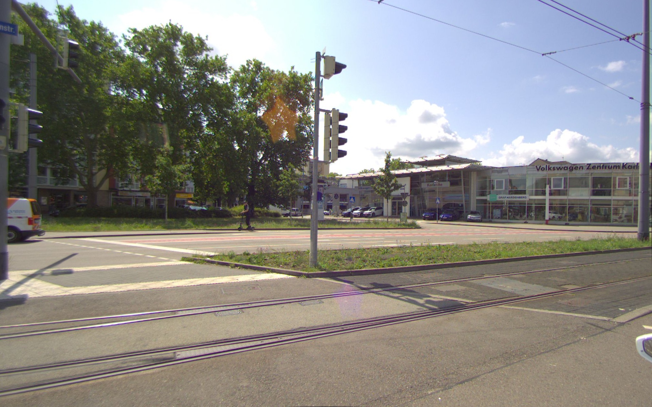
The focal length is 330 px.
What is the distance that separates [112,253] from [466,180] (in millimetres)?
47804

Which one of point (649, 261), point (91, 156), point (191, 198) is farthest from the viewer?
point (191, 198)

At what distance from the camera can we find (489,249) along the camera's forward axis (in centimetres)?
1133

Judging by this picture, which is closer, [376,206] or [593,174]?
[593,174]

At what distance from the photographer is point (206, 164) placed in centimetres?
4222

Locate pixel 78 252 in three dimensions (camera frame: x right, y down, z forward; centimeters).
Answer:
(-808, 145, 1080)

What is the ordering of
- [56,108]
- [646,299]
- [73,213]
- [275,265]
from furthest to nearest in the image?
[73,213] → [56,108] → [275,265] → [646,299]

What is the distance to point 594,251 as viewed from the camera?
1174 centimetres

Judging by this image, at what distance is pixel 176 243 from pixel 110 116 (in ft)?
70.5

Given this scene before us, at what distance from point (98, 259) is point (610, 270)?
13339 millimetres

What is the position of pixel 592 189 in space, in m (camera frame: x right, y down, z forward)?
(33.09, -1.95, 41.95)

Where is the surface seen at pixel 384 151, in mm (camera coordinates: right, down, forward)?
(5323, -5012, 31935)

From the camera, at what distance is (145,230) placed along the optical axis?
19835mm

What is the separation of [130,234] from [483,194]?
46392 mm

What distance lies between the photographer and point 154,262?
857 centimetres

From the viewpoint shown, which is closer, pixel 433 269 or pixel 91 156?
pixel 433 269

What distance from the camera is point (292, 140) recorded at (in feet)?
123

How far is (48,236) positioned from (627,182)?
57738mm

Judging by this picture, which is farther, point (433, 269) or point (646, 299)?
point (433, 269)

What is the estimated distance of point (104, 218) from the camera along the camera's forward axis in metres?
30.9

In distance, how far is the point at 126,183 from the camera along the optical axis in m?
42.1

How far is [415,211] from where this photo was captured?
5481cm

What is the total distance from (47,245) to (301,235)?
10.8 metres
